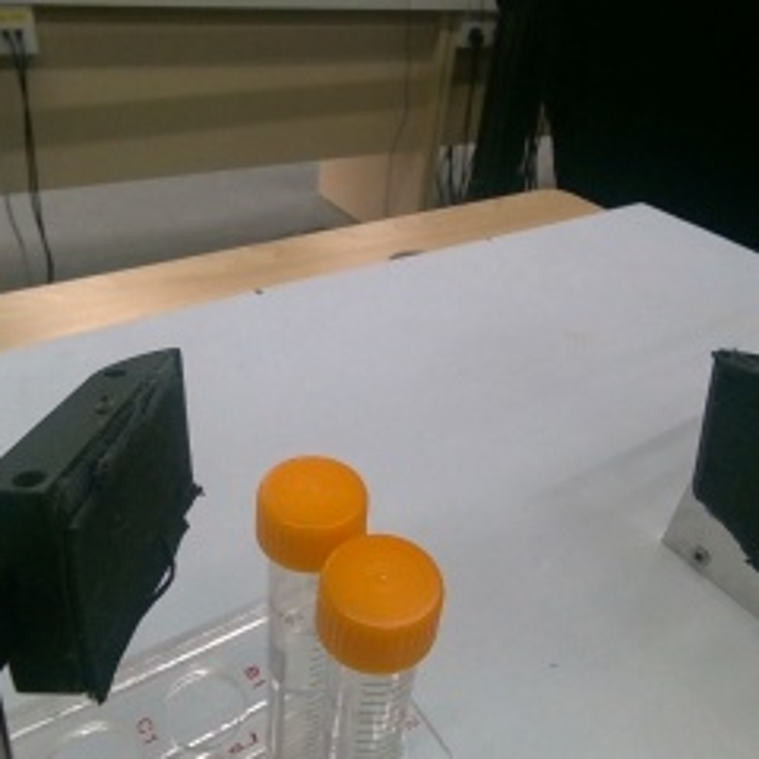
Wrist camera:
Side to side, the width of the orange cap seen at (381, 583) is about 0.020 meters.
